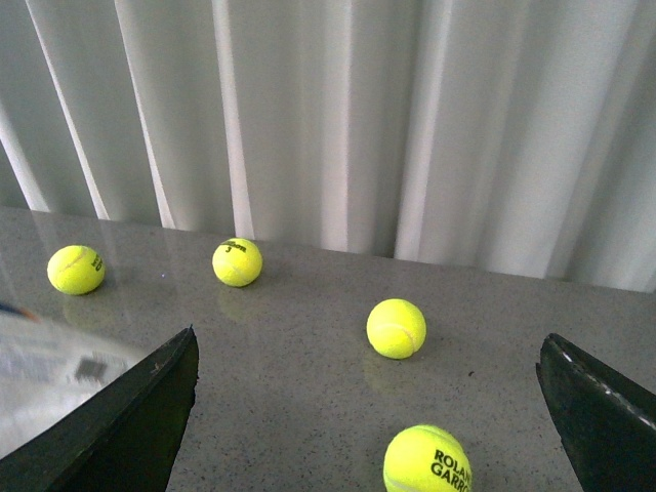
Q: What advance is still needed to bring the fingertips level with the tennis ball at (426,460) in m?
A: About 0.106 meters along the axis.
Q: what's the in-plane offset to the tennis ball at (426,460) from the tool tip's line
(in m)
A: Approximately 0.064 meters right and 0.214 meters down.
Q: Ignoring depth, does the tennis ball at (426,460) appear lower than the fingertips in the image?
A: Yes.
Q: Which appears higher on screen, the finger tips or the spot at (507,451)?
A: The finger tips are higher in the image.
